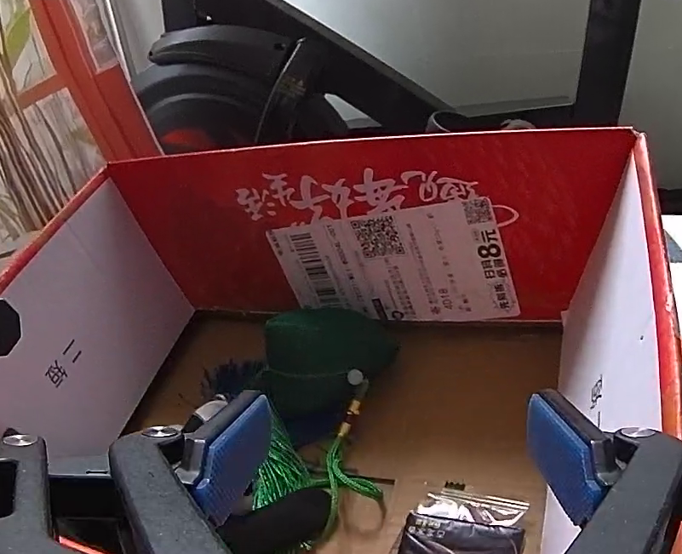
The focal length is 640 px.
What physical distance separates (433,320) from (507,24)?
76.8 centimetres

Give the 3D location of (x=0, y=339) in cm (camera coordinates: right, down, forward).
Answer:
(-11.5, 2.2, 19.2)

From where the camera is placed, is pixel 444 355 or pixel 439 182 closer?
pixel 439 182

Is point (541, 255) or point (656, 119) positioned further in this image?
point (656, 119)

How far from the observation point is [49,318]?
0.31 metres

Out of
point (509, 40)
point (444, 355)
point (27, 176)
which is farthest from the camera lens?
point (509, 40)

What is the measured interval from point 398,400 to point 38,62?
1.907 feet

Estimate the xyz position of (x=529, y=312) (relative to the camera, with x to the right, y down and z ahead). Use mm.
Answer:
(99, 19, 326)

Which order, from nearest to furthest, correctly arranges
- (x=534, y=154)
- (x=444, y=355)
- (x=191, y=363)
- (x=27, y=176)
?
(x=534, y=154), (x=444, y=355), (x=191, y=363), (x=27, y=176)

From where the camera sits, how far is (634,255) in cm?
21.6

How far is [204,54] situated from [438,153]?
0.64 meters

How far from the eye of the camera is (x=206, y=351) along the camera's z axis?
391 millimetres

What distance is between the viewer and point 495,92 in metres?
1.03

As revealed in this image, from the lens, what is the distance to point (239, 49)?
81.1cm

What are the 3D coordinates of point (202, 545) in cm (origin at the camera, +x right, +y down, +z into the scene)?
(-1.8, 3.3, 7.3)

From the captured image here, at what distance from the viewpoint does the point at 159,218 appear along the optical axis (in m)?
0.37

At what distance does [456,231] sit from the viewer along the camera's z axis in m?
0.31

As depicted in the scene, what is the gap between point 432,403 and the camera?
0.32 metres

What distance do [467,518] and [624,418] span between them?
0.10m

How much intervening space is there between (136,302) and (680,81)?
93.7 cm

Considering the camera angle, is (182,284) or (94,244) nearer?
(94,244)

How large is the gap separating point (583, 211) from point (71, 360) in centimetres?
27.4

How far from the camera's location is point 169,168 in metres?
0.35
